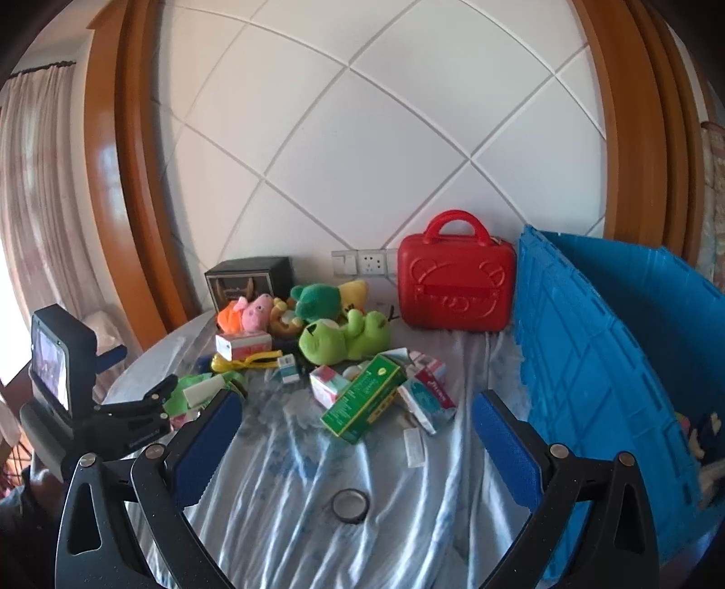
is the point at 555,182 further away than 100 cm from cam
(yes/no)

no

Please determine whether the point at 571,245 is closer to the camera than the point at 277,324. (yes/no)

yes

Could you check which is nearer to the camera, the point at 178,323 or the point at 290,97? Answer in a sentence.

Looking at the point at 178,323 and the point at 290,97, the camera sits closer to the point at 290,97.

